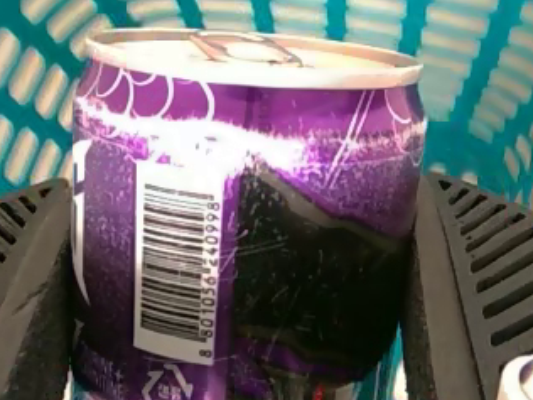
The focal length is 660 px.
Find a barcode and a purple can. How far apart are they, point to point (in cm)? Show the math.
Barcode: at (177, 208), depth ≈ 8.8 cm
Purple can: at (248, 161), depth ≈ 8.6 cm
Difference across the image ≈ 1.1 cm
Depth difference = 8.8 - 8.6 = 0.2 cm
Distance = sqrt(difference across the image^2 + depth difference^2) = sqrt(1.1^2 + 0.2^2) = 1.1 cm
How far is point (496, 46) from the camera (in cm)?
27.2
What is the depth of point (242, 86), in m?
0.08
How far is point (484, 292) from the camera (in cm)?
8.9
